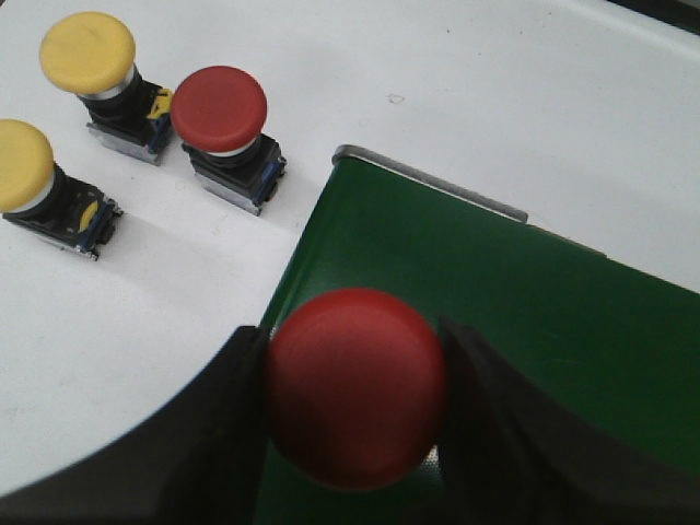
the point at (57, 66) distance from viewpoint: 219mm
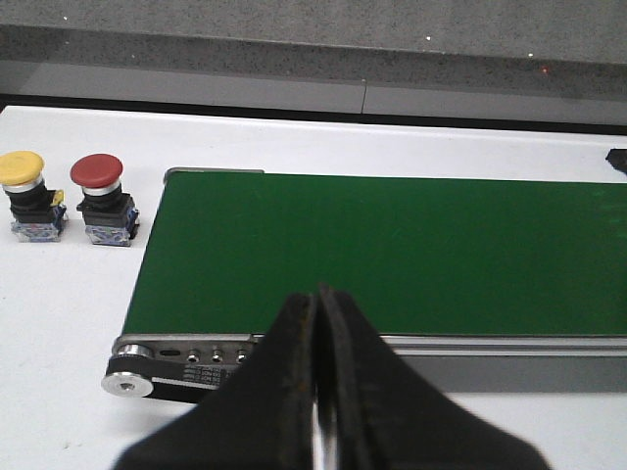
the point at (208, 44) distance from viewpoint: 512mm
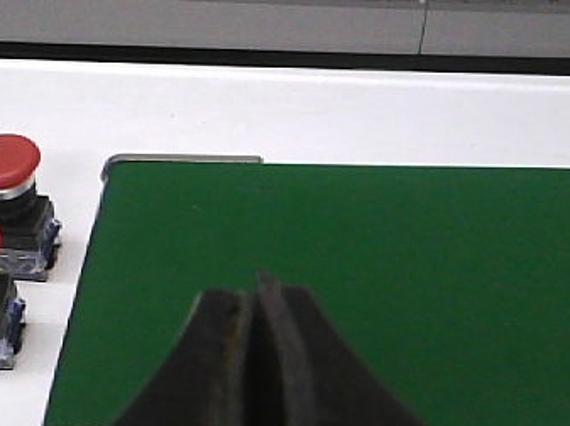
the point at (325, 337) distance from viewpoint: 100mm
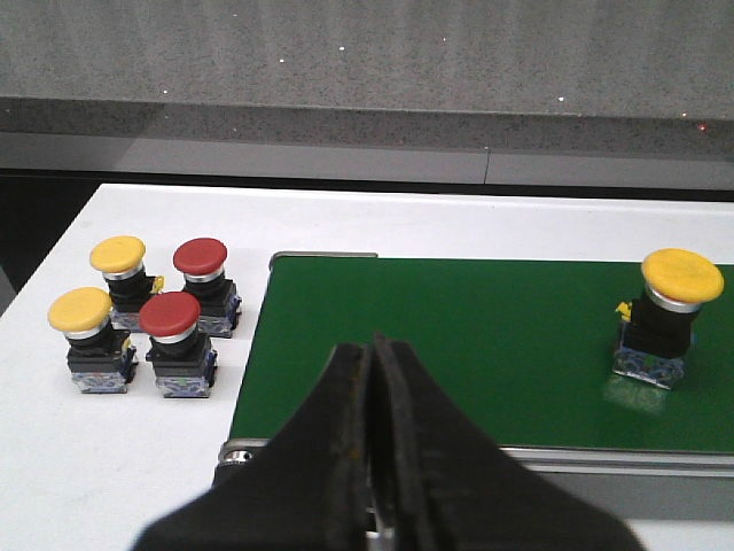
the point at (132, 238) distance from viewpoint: 421mm
